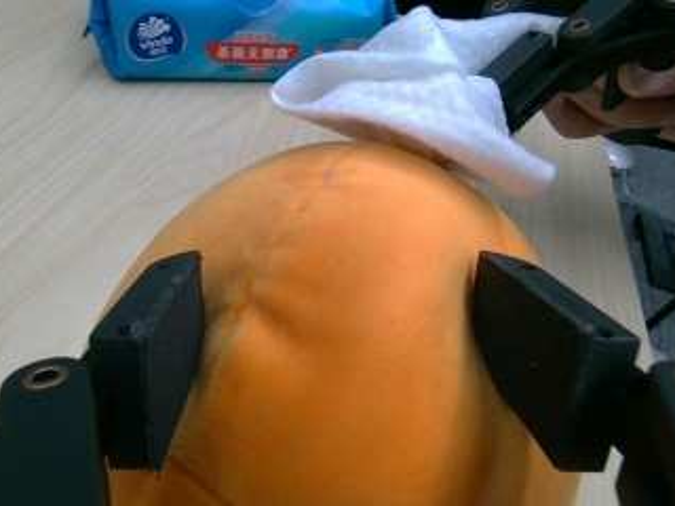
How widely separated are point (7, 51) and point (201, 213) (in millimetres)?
300

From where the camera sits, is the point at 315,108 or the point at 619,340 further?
the point at 315,108

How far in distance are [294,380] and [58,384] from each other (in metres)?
0.040

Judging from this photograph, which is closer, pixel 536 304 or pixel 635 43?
pixel 536 304

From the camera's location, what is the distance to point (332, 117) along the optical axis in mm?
109

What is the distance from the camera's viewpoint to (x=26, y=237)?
199 mm

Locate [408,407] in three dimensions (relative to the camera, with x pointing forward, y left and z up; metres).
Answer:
(0.085, -0.013, -0.028)

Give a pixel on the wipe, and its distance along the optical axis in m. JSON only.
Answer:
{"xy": [420, 95], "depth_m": 0.121}

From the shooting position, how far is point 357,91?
12.1 centimetres

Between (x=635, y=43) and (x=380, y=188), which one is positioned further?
(x=635, y=43)

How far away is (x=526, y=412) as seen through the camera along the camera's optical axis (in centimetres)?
8.1

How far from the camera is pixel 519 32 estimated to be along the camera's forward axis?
13.6 centimetres

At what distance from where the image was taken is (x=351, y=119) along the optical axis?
111mm

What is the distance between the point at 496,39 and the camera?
0.442 feet

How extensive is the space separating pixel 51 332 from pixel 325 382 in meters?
0.140

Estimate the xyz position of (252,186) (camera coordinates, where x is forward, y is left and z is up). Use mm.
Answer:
(107, 20, 16)

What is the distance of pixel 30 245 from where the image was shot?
7.71 inches

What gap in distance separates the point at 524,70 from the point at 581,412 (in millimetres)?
98
